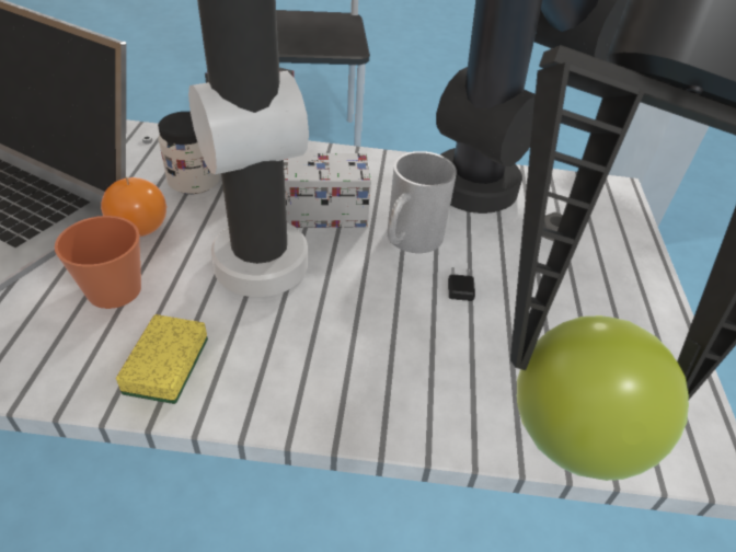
| true distance the mug at (x=420, y=200) to the box at (x=328, y=191) | 0.123 meters |
| the box at (x=328, y=191) distance to camera | 0.750 meters |
| the mug at (x=420, y=200) distance from viewpoint | 0.707 meters |
| the jar at (x=183, y=156) camera depth | 0.778 meters |
| dist the jar at (x=183, y=156) to the laptop at (x=8, y=150) | 0.281 meters |
| lens-to-laptop at (x=8, y=150) distance | 0.851 meters |
